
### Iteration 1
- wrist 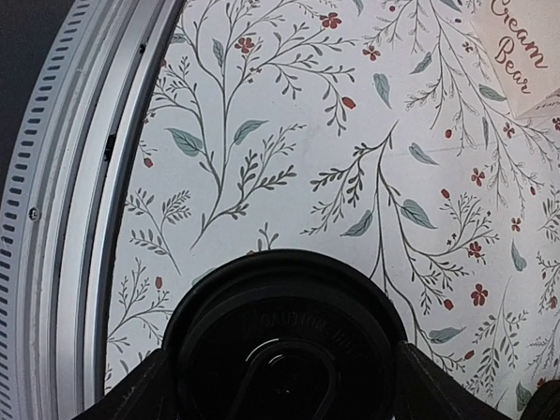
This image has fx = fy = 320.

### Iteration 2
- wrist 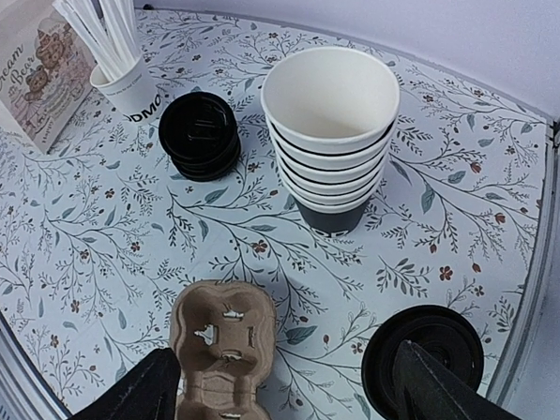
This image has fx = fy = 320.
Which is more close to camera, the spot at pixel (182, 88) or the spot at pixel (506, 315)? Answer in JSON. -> {"result": "spot at pixel (506, 315)"}
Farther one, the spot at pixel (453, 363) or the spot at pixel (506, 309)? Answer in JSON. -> {"result": "spot at pixel (506, 309)"}
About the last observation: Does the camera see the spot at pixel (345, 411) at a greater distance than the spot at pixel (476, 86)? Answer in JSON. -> {"result": false}
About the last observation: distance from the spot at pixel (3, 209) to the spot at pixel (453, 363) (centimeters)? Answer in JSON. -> {"result_cm": 70.9}
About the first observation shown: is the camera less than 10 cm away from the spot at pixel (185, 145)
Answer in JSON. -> {"result": false}
